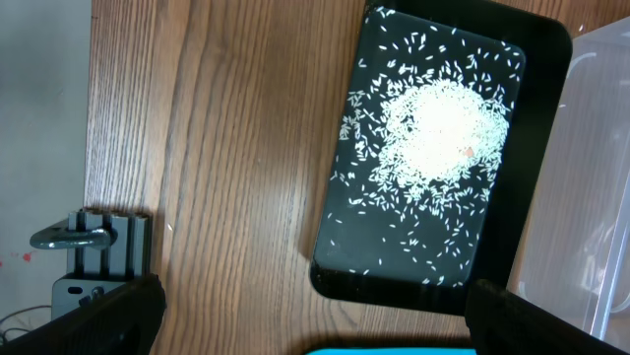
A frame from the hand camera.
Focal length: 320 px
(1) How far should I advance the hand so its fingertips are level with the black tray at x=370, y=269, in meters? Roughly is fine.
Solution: about 0.17 meters
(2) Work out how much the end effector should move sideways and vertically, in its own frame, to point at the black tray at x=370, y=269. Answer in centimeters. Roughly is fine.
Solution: right 5 centimeters and down 15 centimeters
